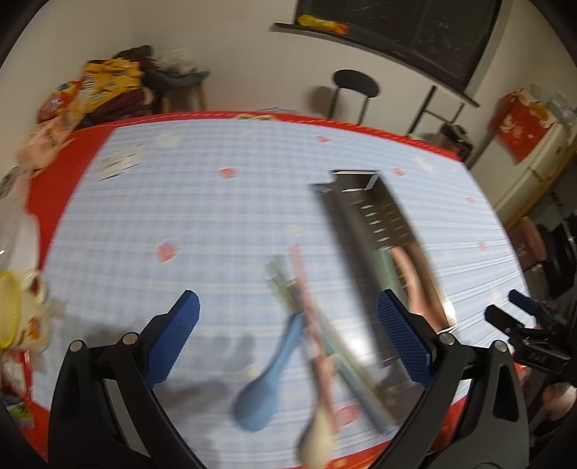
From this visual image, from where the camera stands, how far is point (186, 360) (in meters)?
0.186

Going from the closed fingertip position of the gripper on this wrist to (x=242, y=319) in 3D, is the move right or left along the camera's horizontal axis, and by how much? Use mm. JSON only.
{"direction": "left", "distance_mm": 50}

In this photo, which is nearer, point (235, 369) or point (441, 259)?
point (235, 369)

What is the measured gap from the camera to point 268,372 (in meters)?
0.194

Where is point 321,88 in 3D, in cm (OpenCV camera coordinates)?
(18.2, -79.7, 105.1)

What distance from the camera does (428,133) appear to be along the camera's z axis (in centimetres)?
131.5

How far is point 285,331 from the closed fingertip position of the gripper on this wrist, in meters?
0.120

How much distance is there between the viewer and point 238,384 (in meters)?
0.184

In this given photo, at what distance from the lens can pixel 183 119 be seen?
0.419 m

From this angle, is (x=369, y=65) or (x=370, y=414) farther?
(x=369, y=65)

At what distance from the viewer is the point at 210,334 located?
20.8 centimetres

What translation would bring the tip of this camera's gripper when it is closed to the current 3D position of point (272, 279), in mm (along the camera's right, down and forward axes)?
(-19, 21, 127)

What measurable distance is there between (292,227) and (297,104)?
1.094 metres

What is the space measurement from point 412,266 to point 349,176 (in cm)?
16.9

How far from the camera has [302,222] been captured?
31.3 centimetres

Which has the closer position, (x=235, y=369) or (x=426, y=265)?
(x=235, y=369)

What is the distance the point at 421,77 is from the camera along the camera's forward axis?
951 mm

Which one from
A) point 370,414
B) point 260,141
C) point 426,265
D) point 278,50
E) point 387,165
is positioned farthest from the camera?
point 278,50

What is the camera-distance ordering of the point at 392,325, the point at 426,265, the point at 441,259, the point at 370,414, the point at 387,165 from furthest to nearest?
1. the point at 387,165
2. the point at 441,259
3. the point at 426,265
4. the point at 370,414
5. the point at 392,325

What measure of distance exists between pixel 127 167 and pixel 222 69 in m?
0.912

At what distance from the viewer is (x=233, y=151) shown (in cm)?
37.4

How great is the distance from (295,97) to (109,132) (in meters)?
1.002

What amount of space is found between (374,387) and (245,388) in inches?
5.68

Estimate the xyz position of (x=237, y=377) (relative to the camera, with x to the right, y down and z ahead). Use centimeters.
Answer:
(-5.3, 15.0, 18.8)

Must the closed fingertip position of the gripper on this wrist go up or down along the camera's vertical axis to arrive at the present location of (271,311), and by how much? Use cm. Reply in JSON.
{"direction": "down", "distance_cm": 5.4}

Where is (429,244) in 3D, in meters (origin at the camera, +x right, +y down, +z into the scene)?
(0.249, 0.023, 0.336)

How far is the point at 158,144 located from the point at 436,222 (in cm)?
57.1
